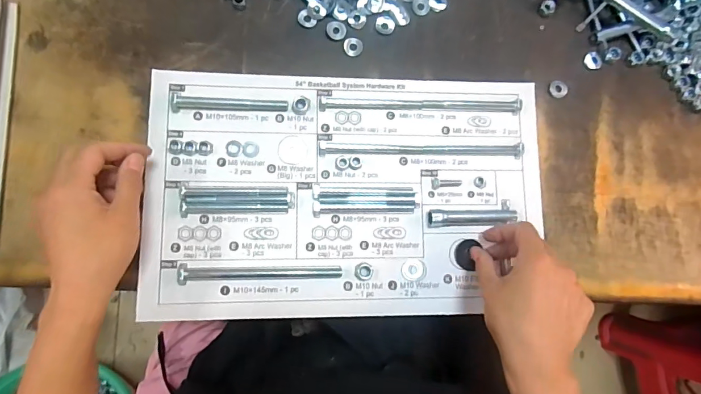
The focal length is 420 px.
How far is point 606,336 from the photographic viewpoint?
115.8 centimetres

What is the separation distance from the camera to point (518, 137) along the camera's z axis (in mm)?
447

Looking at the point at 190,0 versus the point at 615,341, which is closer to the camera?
the point at 190,0

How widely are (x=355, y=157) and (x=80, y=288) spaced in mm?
258

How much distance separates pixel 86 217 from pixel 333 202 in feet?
0.68

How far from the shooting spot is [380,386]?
0.38 metres

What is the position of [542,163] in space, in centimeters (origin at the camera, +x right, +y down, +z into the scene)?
(20.6, -3.6, 45.2)

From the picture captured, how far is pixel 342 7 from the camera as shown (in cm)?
44.5

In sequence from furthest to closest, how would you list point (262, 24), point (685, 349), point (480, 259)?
point (685, 349), point (262, 24), point (480, 259)

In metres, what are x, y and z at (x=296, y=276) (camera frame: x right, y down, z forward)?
(-0.053, 0.077, 0.409)

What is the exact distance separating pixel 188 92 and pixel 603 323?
122.8 centimetres

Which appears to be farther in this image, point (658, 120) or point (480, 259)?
point (658, 120)

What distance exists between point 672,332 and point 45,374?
4.390 feet

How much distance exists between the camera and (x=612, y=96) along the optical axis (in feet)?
1.55

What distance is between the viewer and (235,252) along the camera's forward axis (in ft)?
1.33

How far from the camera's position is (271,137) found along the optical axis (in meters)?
0.42

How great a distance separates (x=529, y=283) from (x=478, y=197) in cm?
12.1

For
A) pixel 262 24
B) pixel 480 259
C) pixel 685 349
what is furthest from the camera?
pixel 685 349

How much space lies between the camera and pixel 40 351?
0.31 m

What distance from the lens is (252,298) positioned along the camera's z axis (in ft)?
1.32

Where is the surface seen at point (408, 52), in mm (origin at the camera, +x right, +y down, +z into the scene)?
(62, -156, 454)

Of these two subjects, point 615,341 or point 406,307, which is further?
point 615,341

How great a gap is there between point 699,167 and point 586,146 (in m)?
0.14
